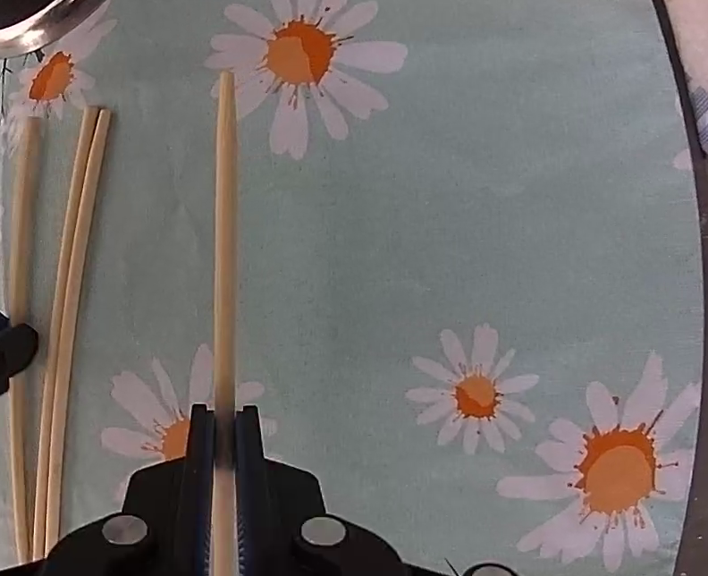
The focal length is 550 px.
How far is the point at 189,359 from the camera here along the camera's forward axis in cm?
16.9

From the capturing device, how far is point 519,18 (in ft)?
0.499

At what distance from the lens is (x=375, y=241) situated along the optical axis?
0.160 metres

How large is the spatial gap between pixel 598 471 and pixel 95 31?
0.230m

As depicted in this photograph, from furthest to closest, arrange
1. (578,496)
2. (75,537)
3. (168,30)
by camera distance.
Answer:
(168,30) → (578,496) → (75,537)

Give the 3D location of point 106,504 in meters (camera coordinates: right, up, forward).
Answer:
(-0.086, -0.080, 0.174)

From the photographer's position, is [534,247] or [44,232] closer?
[534,247]

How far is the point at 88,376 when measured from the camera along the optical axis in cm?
17.5

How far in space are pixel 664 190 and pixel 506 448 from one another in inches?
3.52

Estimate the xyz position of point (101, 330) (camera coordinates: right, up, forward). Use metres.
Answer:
(-0.086, -0.015, 0.174)

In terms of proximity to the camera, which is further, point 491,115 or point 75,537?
point 491,115

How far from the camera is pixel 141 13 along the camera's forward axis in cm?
17.2

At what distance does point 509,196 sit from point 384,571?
0.367ft

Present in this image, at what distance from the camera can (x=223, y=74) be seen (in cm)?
16.5

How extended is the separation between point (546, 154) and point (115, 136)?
0.142 metres

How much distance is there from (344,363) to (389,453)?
0.030 meters

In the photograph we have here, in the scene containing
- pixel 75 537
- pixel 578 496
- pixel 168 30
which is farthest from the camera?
pixel 168 30

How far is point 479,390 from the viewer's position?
0.510 feet

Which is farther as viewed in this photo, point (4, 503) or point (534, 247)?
point (4, 503)

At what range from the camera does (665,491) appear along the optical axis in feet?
0.475

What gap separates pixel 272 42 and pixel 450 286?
95mm

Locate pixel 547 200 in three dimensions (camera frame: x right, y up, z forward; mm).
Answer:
(57, 25, 152)

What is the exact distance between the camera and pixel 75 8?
17.2 centimetres
